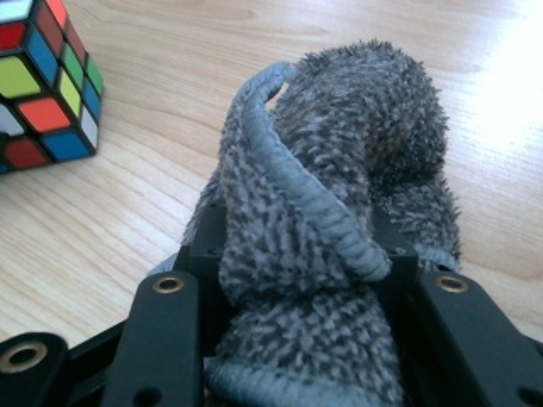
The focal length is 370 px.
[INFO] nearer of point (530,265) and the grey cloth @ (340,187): grey cloth @ (340,187)
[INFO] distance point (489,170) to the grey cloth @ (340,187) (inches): 4.3
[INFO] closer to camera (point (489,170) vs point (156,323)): point (156,323)
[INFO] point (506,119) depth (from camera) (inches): 6.6
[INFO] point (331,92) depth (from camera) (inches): 3.5
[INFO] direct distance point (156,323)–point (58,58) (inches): 5.3
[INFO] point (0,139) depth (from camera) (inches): 5.7
